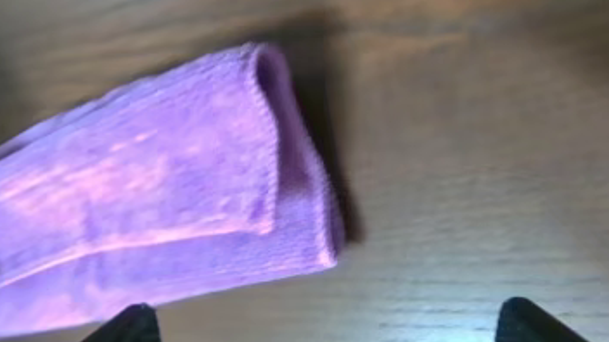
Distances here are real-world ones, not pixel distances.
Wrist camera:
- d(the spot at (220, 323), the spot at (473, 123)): 5.7 inches
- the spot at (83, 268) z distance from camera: 11.5 inches
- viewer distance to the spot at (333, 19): 8.7 inches
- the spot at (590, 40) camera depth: 6.6 inches
